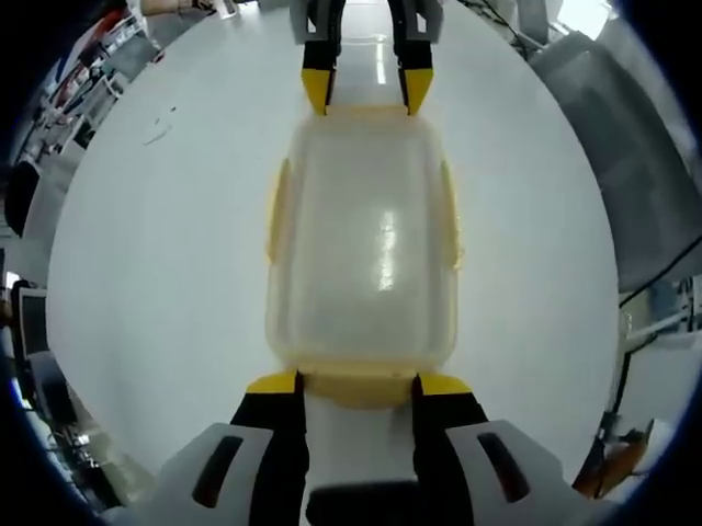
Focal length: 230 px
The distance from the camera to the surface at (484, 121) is 17cm.
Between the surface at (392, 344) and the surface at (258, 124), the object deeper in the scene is the surface at (258, 124).
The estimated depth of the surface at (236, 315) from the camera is 14cm.
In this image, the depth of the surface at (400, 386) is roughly 11cm.
